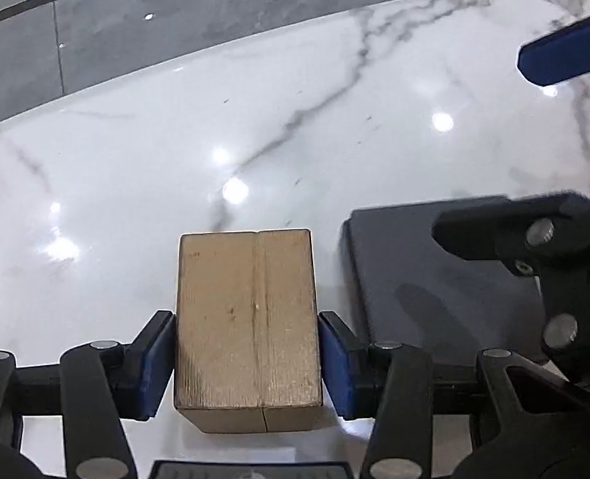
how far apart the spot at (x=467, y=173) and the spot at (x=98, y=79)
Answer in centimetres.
71.9 cm.
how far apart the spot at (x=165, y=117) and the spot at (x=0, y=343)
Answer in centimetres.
13.6 cm.
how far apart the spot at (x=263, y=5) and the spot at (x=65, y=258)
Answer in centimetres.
79.1 cm.
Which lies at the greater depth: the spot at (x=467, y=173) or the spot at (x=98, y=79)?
The spot at (x=98, y=79).
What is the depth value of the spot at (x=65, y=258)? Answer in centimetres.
20.1 cm.
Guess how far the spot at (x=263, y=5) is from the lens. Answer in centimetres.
85.5 cm.
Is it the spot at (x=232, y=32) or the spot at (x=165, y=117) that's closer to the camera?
The spot at (x=165, y=117).
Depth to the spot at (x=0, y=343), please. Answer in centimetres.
18.1 cm.
